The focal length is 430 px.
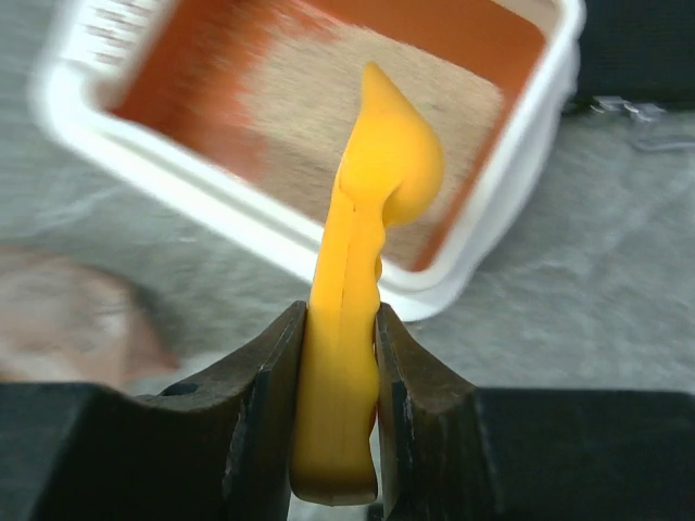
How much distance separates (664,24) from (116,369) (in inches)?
22.53

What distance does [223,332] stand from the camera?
1.454 ft

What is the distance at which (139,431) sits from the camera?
4.1cm

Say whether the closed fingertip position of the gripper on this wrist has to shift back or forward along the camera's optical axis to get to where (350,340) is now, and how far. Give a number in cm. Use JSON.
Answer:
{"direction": "back", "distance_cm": 2.2}

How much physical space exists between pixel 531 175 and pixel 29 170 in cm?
50.4

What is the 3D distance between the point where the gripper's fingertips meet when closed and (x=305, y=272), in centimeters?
18.8

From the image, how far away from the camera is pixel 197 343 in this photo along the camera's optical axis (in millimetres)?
443

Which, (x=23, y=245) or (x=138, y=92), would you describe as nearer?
(x=138, y=92)

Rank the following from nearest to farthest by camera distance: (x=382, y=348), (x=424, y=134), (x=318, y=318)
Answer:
(x=382, y=348) < (x=318, y=318) < (x=424, y=134)

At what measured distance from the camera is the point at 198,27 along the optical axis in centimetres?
42.2

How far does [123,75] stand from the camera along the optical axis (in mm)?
355

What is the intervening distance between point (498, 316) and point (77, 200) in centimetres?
46.4

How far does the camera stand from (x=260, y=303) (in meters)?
0.445

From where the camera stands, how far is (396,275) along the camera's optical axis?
0.908 ft

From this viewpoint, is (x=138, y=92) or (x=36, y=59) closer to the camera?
(x=138, y=92)

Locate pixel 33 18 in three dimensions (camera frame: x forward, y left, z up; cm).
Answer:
(46.7, 35.6, 26.4)

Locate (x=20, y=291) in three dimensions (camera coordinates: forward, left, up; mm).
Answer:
(326, 259, -26)

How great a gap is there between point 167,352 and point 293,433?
0.381 metres

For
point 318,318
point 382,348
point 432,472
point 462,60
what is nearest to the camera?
point 432,472

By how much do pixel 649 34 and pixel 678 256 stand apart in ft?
0.733

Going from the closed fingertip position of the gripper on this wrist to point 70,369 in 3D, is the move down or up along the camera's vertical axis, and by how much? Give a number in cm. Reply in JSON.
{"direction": "down", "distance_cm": 5.9}

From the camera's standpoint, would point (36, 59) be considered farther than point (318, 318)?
Yes

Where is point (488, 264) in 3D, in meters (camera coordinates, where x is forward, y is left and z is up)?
(0.444, -0.138, -0.006)

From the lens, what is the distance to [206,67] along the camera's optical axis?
1.471 ft

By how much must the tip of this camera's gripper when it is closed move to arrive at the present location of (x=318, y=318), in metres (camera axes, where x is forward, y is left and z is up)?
(-0.017, 0.006, 0.000)

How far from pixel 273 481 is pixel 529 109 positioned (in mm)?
277

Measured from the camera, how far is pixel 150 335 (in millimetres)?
426
